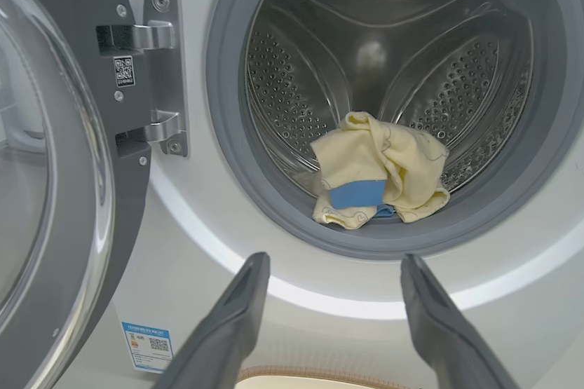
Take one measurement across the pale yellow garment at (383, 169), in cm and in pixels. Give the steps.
Physical span ≈ 14.6 cm
Edge pixels: (319, 171), (442, 169)
Span in the image = √((442 - 319)² + (171 - 169)²) = 123 px
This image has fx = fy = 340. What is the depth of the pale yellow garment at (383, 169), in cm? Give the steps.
Depth = focal length × physical span / span in the image = 340 × 14.6 / 123 = 40.4 cm
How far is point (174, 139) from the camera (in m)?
0.326
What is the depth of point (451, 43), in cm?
58.4
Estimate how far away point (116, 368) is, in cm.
55.1
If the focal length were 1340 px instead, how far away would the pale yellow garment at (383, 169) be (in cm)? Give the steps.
Depth = focal length × physical span / span in the image = 1340 × 14.6 / 123 = 159.1 cm
